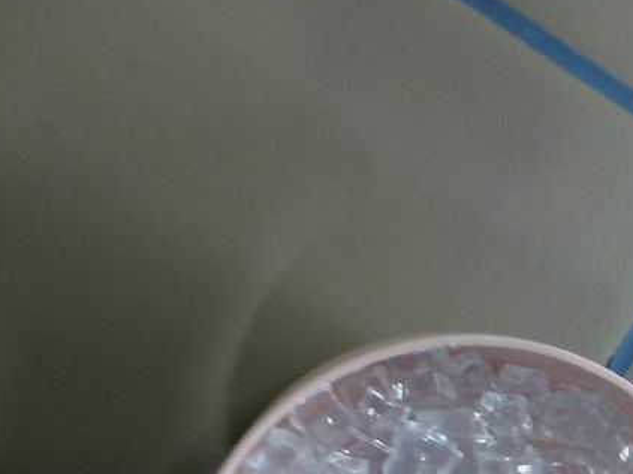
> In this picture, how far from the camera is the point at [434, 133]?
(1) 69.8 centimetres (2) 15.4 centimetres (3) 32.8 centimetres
3
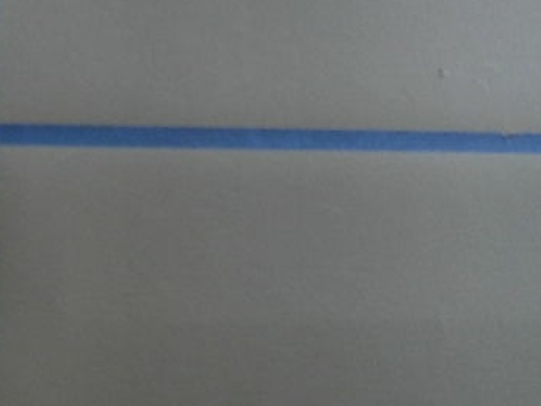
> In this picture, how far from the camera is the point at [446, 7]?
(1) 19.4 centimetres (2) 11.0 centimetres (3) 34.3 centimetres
3
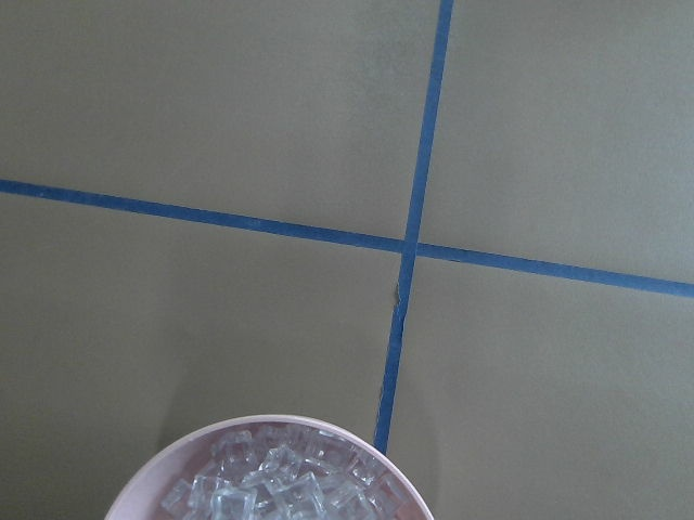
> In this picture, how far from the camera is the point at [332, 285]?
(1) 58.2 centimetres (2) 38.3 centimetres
2
